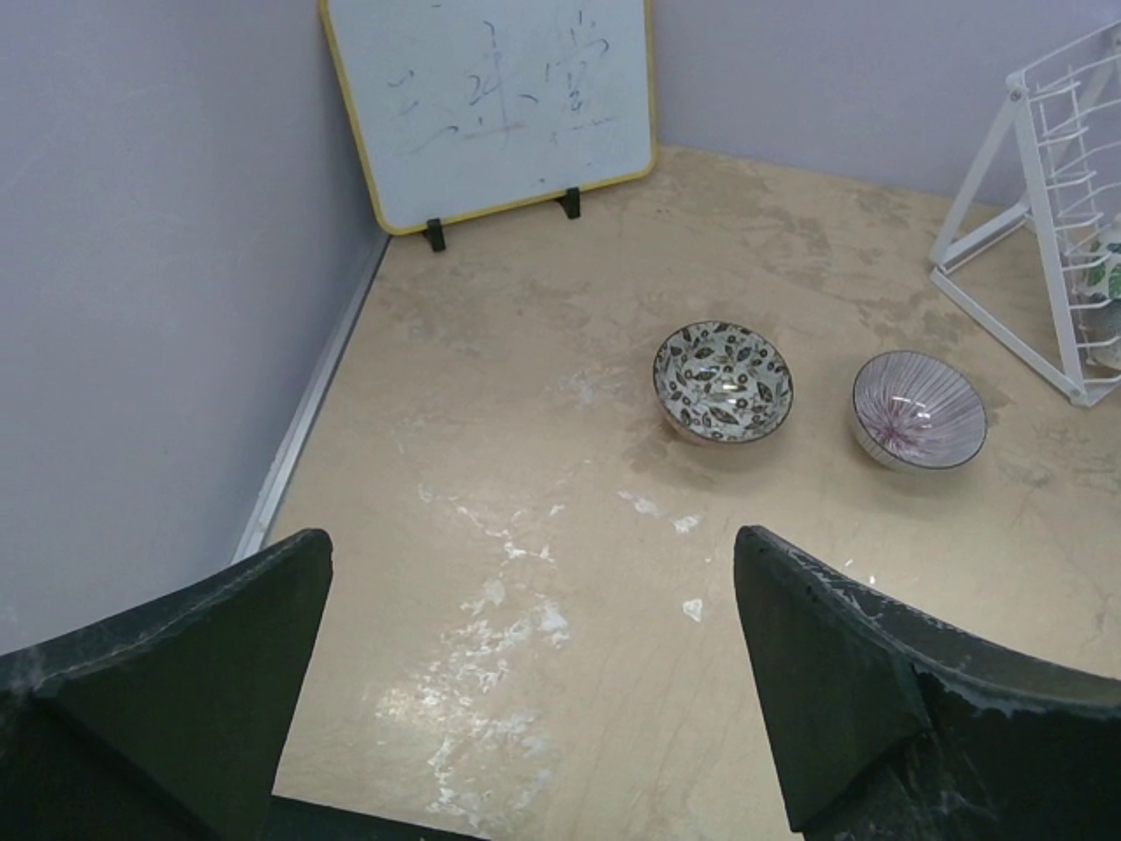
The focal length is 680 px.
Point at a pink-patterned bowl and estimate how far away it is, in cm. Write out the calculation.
Position in the image: (920, 419)
Opposite edges: (919, 353), (919, 470)
Size in the image = 470 - 353 = 117 px
Real size ≈ 10.3 cm
Distance = focal length × real size / size in the image = 680 × 10.3 / 117 = 59.9 cm
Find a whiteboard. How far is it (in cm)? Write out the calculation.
Position in the image: (487, 106)
Opposite edges: (351, 117), (652, 105)
Size in the image = √((652 - 351)² + (117 - 105)²) = 301 px
Real size ≈ 29.7 cm
Distance = focal length × real size / size in the image = 680 × 29.7 / 301 = 67.1 cm
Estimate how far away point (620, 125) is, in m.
0.69
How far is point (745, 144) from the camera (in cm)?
76.6
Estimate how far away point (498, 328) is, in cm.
64.0
